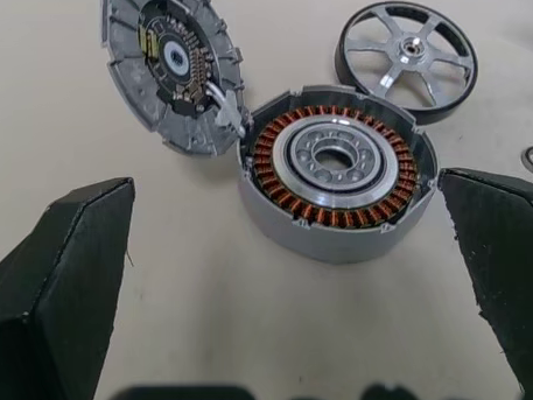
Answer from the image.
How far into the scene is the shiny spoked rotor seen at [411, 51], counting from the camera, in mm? About 262 millimetres
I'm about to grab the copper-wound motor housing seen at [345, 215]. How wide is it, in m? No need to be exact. About 0.09 metres
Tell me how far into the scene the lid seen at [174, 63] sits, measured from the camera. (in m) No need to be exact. About 0.20 metres
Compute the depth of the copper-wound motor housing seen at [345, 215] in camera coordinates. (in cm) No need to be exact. About 19 centimetres
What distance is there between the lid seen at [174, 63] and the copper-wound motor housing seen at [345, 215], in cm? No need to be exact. About 10 centimetres
